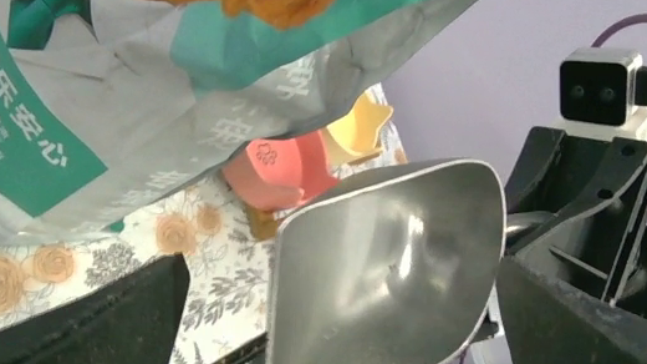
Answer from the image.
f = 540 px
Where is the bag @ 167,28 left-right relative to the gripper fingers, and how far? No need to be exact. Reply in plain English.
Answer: 3 inches to the left or so.
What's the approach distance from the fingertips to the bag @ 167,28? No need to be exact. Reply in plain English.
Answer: 4 inches.
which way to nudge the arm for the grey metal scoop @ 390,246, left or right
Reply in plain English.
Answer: For the grey metal scoop @ 390,246, it's right.
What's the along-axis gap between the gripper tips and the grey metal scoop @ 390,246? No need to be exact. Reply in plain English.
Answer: About 2 inches, forward only.
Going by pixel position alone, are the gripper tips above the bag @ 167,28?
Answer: No.
